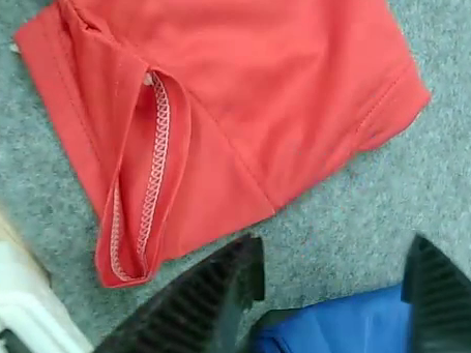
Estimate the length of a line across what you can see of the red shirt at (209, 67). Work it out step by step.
True size ≈ 19.5 cm
Edge pixels: (53, 122), (386, 5)
Apparent size = √((386 − 53)² + (122 − 5)²) = 353 px
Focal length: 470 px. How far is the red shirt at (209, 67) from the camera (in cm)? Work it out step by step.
Distance = focal length × true size / apparent size = 470 × 19.5 / 353 = 26.0 cm
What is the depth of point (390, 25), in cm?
28.8
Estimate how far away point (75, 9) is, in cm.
19.9
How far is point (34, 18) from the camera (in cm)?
19.9
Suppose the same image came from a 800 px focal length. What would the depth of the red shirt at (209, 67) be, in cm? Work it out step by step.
Distance = focal length × true size / apparent size = 800 × 19.5 / 353 = 44.2 cm
